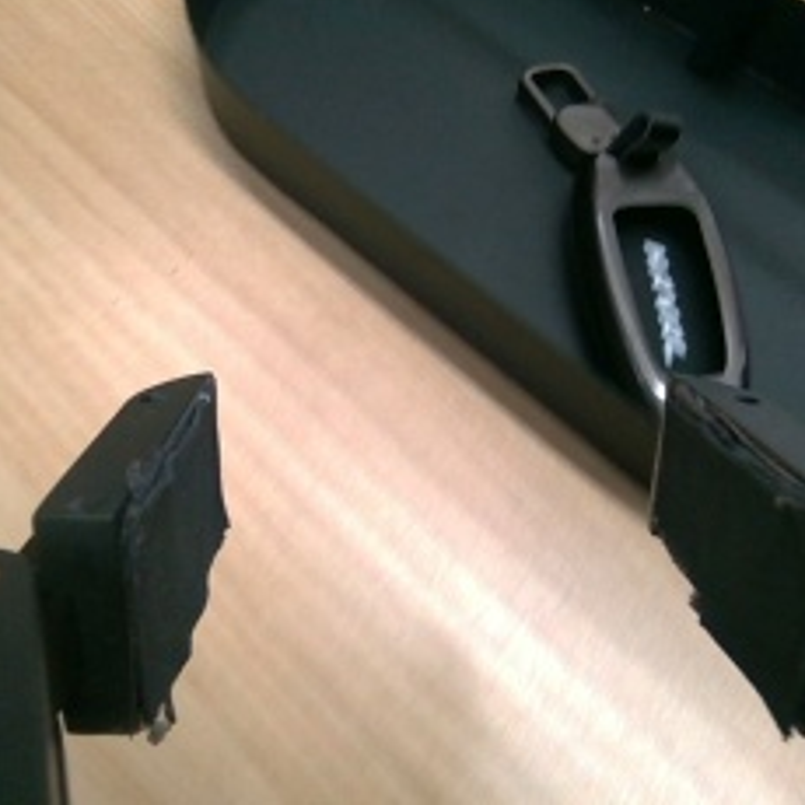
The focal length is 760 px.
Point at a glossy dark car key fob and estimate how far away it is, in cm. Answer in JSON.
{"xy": [649, 260], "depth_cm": 21.0}
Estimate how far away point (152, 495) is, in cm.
7.4
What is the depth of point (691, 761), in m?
0.169
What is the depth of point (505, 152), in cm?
24.5
